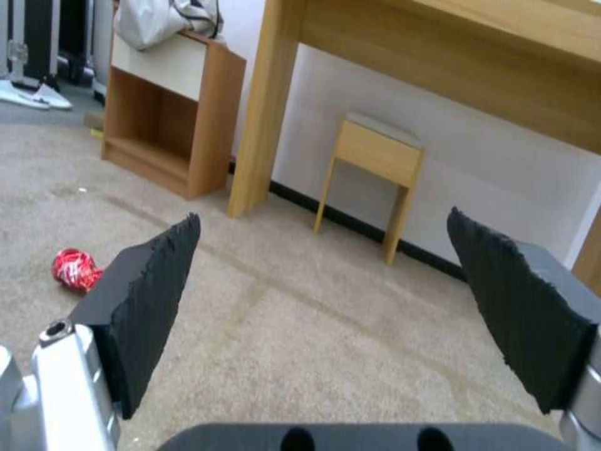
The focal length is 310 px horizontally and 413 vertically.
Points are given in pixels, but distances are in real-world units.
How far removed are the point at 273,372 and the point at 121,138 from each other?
3.516ft

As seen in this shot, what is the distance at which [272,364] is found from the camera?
2.024ft

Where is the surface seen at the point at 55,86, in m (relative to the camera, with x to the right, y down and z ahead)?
(-1.433, -0.617, 1.778)

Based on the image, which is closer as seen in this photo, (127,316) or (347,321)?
(127,316)

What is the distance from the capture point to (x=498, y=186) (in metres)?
1.394

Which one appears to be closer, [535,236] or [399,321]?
[399,321]

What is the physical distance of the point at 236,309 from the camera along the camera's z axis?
72.7cm

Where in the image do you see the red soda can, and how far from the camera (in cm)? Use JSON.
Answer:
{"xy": [76, 269], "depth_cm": 58.8}

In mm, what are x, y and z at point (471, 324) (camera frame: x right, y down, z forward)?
(616, 264, 1087)

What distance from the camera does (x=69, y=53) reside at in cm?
203.7

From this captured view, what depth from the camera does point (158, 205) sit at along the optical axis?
1.050 meters

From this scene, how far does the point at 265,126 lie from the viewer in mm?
1244

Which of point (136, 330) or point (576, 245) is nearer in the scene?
point (136, 330)

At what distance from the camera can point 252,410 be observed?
0.517m

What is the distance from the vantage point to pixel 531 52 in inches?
41.91

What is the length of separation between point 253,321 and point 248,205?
2.133 feet

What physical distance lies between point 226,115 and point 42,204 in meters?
0.687

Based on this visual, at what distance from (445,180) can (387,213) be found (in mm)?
293
